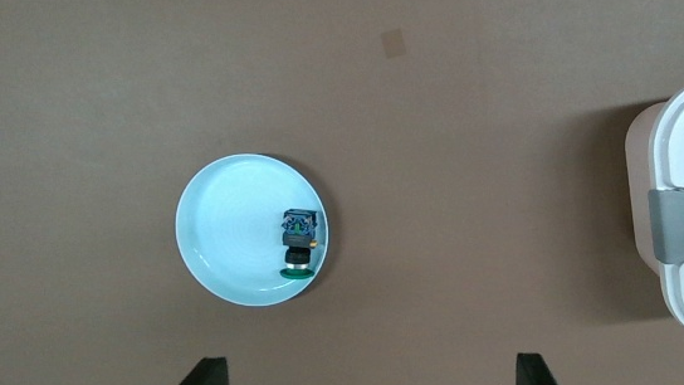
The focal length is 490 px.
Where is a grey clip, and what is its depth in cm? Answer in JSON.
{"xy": [674, 225], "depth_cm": 40.7}
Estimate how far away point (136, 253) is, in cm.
60.9
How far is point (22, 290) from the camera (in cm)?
62.5
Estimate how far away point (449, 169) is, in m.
0.57
